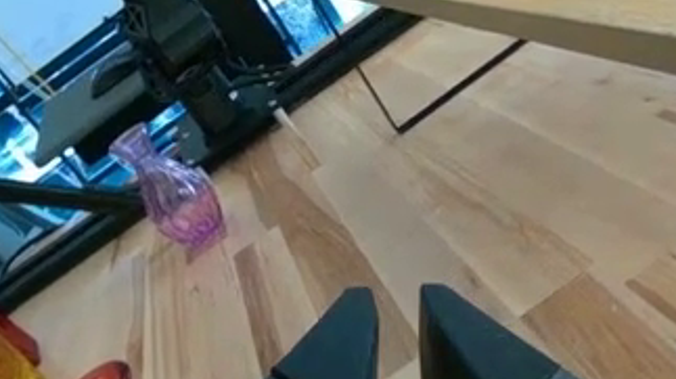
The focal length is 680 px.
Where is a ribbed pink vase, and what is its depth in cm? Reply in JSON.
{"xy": [176, 187], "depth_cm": 57.8}
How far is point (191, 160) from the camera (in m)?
0.74
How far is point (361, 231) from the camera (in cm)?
46.5
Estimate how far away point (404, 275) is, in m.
0.40
